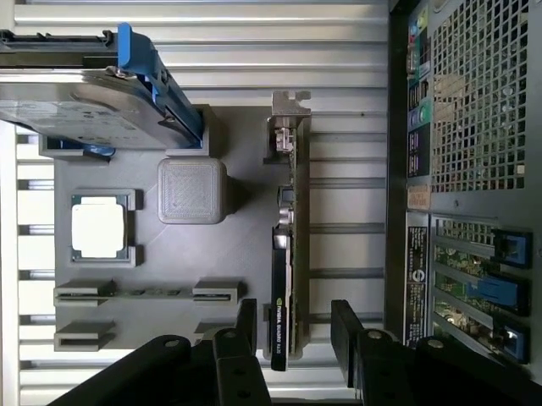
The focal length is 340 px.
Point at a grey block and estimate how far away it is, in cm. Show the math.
Position in the image: (80, 336)
Edge pixels: (83, 322), (83, 351)
Apparent size = 351 − 322 = 29 px
Actual size ≈ 2.4 cm
Depth = focal length × actual size / apparent size = 340 × 2.4 / 29 = 28.1 cm
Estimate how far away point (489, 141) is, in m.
0.17
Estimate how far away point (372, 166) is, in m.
0.29
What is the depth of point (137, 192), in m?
0.28
